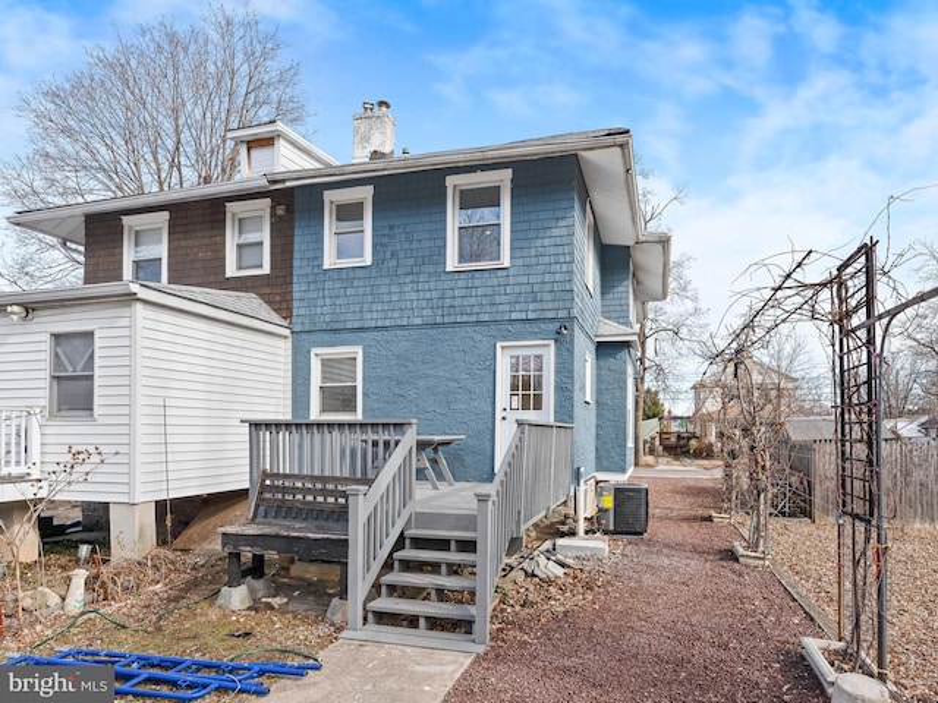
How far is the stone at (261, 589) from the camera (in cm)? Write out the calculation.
Opposite edges: (249, 576), (258, 601)
Real span ≈ 27.4 cm
Apparent span = sqrt((258 - 249)^2 + (601 - 576)^2) = 27 px
Focal length ≈ 640 px
Distance = focal length * real span / apparent span = 640 * 27.4 / 27 = 649.5 cm
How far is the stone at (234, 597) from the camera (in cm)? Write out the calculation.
Opposite edges: (215, 602), (253, 602)
Real span ≈ 36.7 cm
Apparent span = 253 - 215 = 38 px
Distance = focal length * real span / apparent span = 640 * 36.7 / 38 = 618.1 cm
